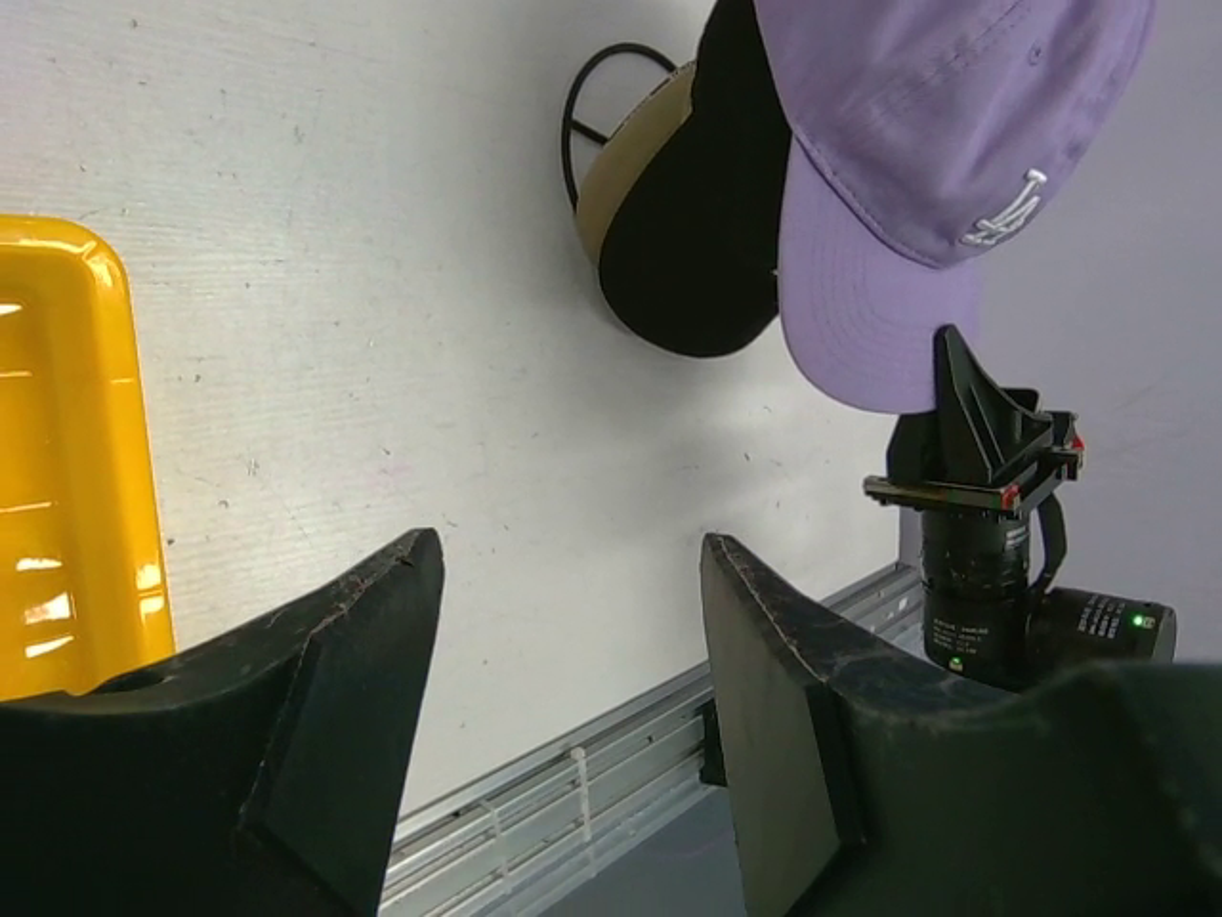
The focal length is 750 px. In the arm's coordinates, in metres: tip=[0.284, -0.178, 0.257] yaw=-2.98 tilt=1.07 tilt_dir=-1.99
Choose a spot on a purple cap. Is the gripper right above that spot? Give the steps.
Purple cap: pixel (944, 115)
Where the gripper would land: (187, 479)
Gap right in the picture ≈ 0.204 m
Gap up in the picture ≈ 0.145 m
Picture right, in the arm's axes = (cos(yaw), sin(yaw)) = (cos(-2.98), sin(-2.98)) = (-0.987, -0.161)
Picture up, in the arm's axes = (-sin(yaw), cos(yaw)) = (0.161, -0.987)
Move = gap right × picture right + gap up × picture up = 0.204 × (-0.987, -0.161) + 0.145 × (0.161, -0.987) = (-0.178, -0.176) m
Goal = tip + move = (0.284, -0.178) + (-0.178, -0.176) = (0.106, -0.354) m
Distance to move = √((-0.178)² + (-0.176)²) = 0.250 m
Lined up (within 0.02 m)? 0.250 ≥ 0.02, so no
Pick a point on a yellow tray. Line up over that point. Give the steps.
Yellow tray: pixel (83, 564)
Where the gripper would land: (187, 479)
Gap right in the picture ≈ -0.041 m
Gap up in the picture ≈ -0.030 m
Picture right, in the arm's axes = (cos(yaw), sin(yaw)) = (cos(-2.98), sin(-2.98)) = (-0.987, -0.161)
Picture up, in the arm's axes = (-sin(yaw), cos(yaw)) = (0.161, -0.987)
Move = gap right × picture right + gap up × picture up = -0.041 × (-0.987, -0.161) + (-0.030) × (0.161, -0.987) = (0.036, 0.036) m
Goal = tip + move = (0.284, -0.178) + (0.036, 0.036) = (0.320, -0.142) m
Distance to move = √(0.036² + 0.036²) = 0.051 m
Lined up already (within 0.02 m)? 0.051 ≥ 0.02, so no
